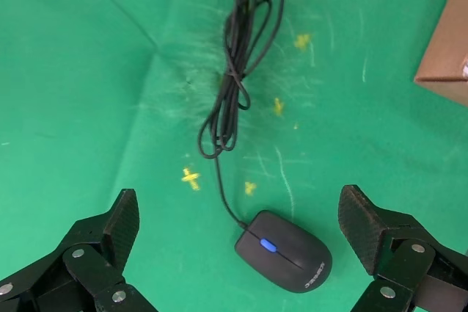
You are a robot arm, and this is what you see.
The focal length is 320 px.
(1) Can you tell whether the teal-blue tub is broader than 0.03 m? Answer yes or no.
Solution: I can't answer that: there isn't a teal-blue tub in the photo.
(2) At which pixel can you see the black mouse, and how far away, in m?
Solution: <284, 251>, 0.301 m
